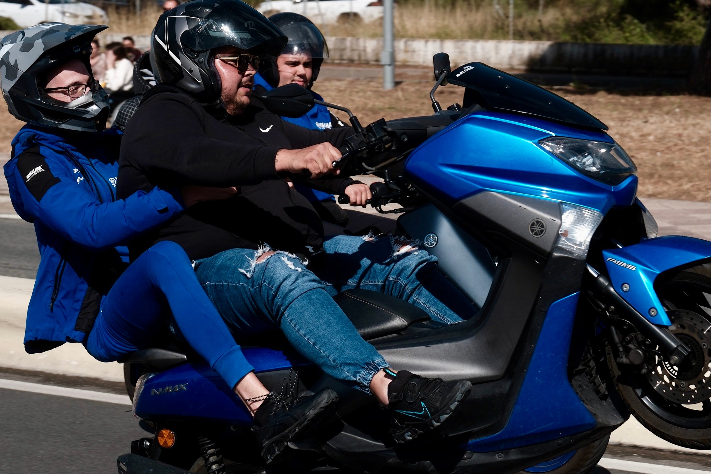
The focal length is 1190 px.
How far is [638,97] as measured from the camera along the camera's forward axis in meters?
17.6

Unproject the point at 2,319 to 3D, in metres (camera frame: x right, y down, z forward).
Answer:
(-1.75, 0.41, 5.90)

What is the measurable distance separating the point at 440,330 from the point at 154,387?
0.92 meters

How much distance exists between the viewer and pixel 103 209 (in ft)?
11.6

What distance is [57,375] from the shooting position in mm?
5876

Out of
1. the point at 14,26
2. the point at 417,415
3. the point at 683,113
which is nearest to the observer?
the point at 417,415

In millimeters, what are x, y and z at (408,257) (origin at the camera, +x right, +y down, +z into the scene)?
(169, 66, 3807)

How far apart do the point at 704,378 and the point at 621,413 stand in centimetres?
25

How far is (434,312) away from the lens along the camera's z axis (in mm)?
3687

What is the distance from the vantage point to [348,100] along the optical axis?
17378 mm

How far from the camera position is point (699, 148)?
13.7 metres

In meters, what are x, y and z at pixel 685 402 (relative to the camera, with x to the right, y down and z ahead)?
(0.93, 0.46, 3.34)

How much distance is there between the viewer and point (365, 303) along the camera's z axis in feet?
11.6

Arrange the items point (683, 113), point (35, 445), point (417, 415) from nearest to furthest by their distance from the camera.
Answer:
point (417, 415), point (35, 445), point (683, 113)

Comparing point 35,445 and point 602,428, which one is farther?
point 35,445

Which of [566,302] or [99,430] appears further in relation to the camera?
[99,430]

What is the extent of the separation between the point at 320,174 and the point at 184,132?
492mm

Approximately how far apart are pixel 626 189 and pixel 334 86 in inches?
635

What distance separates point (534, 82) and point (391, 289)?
17.7 meters

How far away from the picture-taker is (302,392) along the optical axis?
11.2 feet

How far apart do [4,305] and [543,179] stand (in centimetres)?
357

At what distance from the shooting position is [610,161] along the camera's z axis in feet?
10.5

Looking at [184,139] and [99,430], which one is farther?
[99,430]
